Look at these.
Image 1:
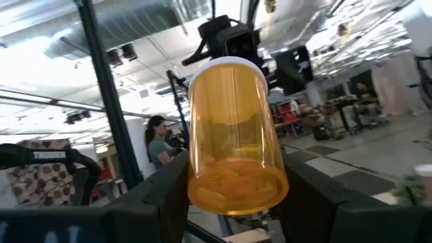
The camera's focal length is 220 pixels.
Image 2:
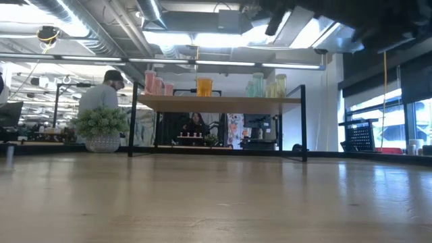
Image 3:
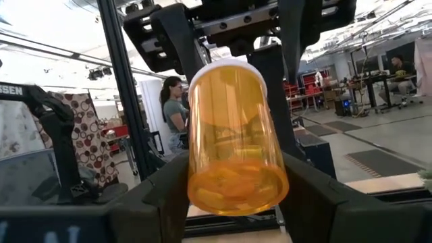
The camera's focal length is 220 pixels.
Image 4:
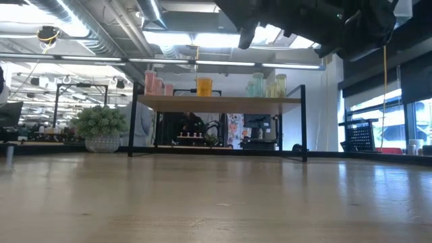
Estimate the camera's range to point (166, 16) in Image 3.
about 0.17 meters
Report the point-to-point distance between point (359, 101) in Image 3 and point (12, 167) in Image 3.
about 6.05 meters
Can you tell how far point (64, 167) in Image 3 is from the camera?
about 0.65 meters
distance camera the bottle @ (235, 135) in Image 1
about 0.09 meters
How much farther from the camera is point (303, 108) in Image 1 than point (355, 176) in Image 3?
2.96 meters
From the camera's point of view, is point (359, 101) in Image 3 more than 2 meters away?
yes
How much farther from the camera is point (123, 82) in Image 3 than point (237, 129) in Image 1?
0.46 meters
